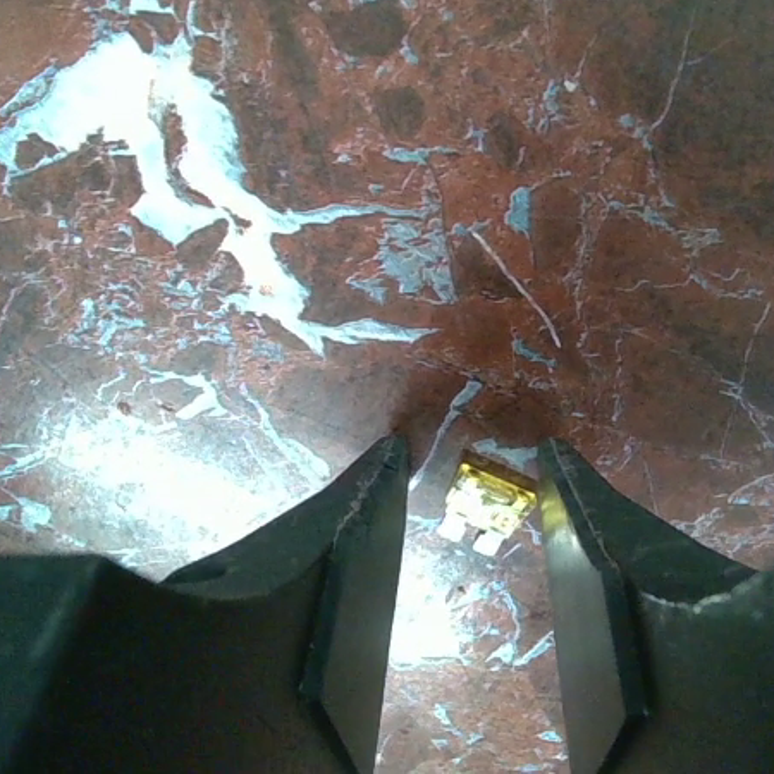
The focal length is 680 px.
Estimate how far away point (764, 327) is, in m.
0.14
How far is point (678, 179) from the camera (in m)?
0.13
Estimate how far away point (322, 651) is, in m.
0.07
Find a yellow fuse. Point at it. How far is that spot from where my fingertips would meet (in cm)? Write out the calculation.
Where the fingertips would meet: at (451, 448), depth ≈ 14.9 cm
Yellow fuse: at (491, 497), depth ≈ 15.4 cm
Forward = object depth − fingertip depth = 15.4 − 14.9 = 0.5 cm
Right of the fingertips ≈ 0.9 cm
Down from the fingertips ≈ 1.2 cm
Distance = √(forward² + right² + down²) = √(0.5² + 0.9² + 1.2²) = 1.6 cm
